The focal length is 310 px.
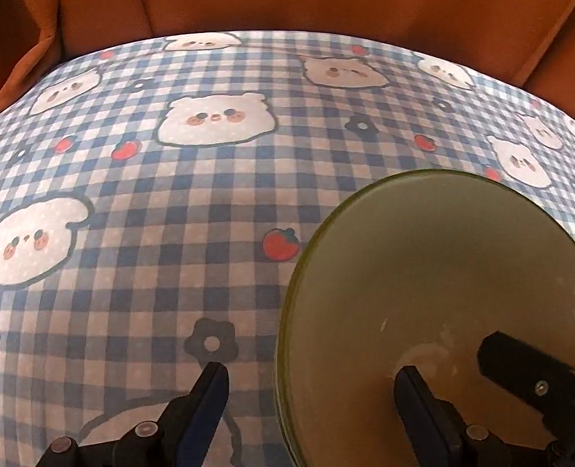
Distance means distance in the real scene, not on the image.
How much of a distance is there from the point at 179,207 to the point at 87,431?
151 millimetres

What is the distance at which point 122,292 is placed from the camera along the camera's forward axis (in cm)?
16.6

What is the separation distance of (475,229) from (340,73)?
28.1cm

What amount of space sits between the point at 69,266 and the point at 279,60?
0.978 feet

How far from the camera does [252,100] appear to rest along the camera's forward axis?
272mm

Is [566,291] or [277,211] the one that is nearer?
[566,291]

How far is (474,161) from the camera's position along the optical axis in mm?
270

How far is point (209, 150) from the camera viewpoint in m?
0.231

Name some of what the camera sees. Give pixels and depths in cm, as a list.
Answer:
- blue-and-white gingham cloth (113, 318): 15.7 cm
- stacked olive-green bowls (439, 288): 11.6 cm

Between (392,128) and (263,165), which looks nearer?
(263,165)

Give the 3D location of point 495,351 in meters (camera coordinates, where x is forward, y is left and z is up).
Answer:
(0.095, -0.080, -0.043)

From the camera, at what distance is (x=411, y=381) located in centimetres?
9.0

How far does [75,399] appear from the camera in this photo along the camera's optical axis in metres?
0.129

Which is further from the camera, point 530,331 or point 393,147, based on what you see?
point 393,147

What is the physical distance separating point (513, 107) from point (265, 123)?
41.0cm

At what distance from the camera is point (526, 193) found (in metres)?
0.260

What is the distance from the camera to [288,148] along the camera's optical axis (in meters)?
0.240

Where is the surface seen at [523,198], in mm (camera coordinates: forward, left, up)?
(95, -89, 18)
